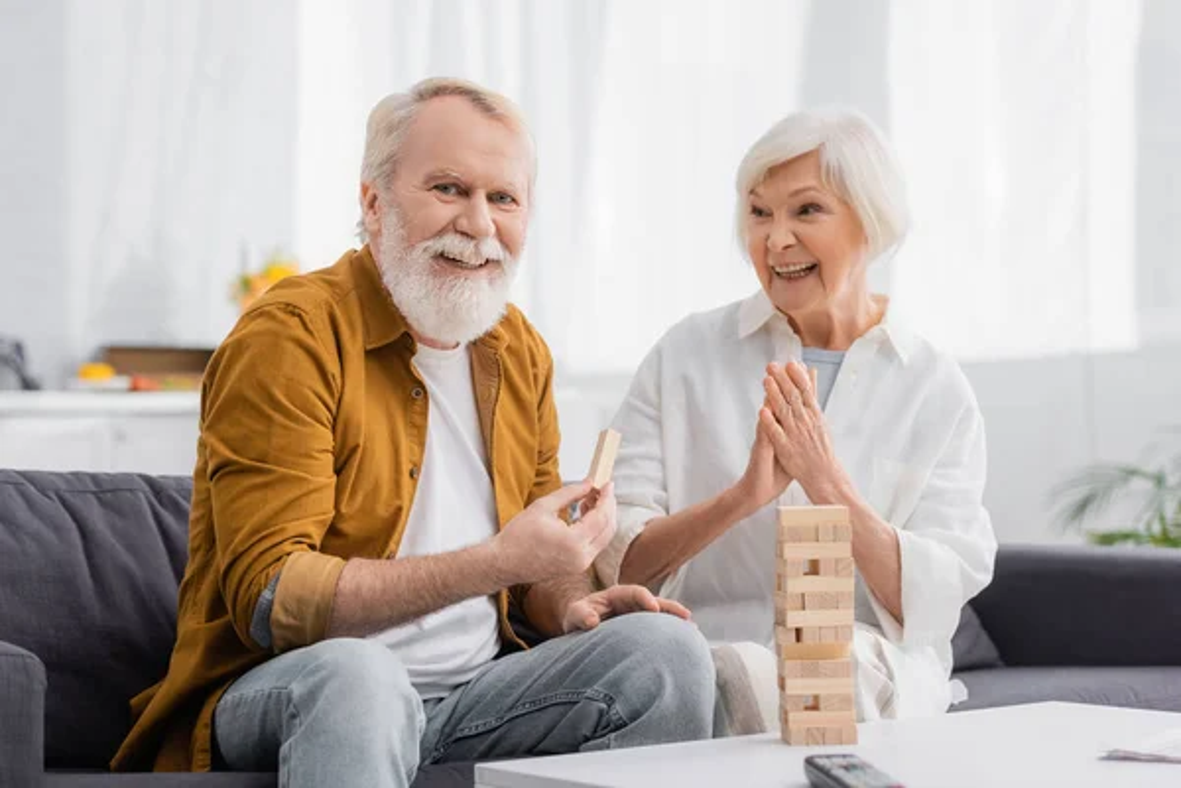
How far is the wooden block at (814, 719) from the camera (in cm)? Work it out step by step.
Edge pixels: (781, 720), (856, 720)
True size ≈ 8.5 cm
Size in pixels = 856 − 781 = 75 px
Focal length ≈ 1670 px
Distance from the camera = focal length × true size / size in pixels = 1670 × 8.5 / 75 = 189.3 cm
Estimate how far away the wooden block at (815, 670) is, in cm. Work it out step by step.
Edge pixels: (778, 669), (852, 668)
True size ≈ 8.4 cm
Size in pixels = √((852 − 778)² + (669 − 668)²) = 74 px
Distance from the camera = focal length × true size / size in pixels = 1670 × 8.4 / 74 = 189.6 cm
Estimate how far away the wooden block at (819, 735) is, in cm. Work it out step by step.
Edge pixels: (780, 736), (857, 736)
True size ≈ 8.7 cm
Size in pixels = 857 − 780 = 77 px
Distance from the camera = focal length × true size / size in pixels = 1670 × 8.7 / 77 = 188.7 cm
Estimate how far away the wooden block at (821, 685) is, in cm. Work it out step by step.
Edge pixels: (781, 686), (851, 686)
True size ≈ 7.9 cm
Size in pixels = 851 − 781 = 70 px
Distance from the camera = focal length × true size / size in pixels = 1670 × 7.9 / 70 = 188.5 cm
